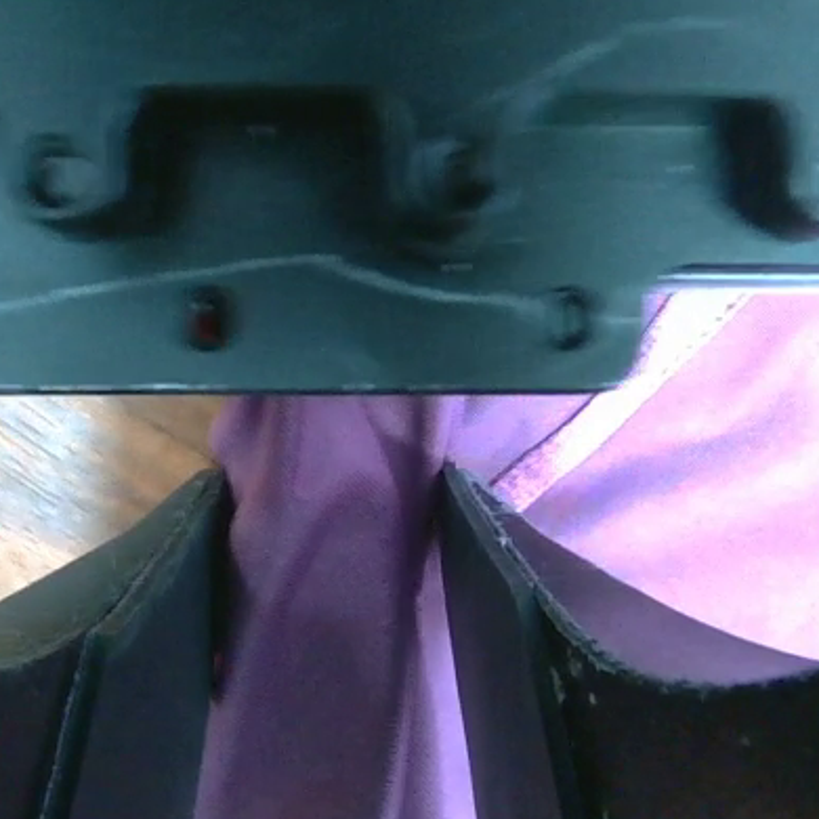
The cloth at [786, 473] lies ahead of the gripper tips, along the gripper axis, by 9 mm.
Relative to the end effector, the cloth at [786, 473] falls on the right.
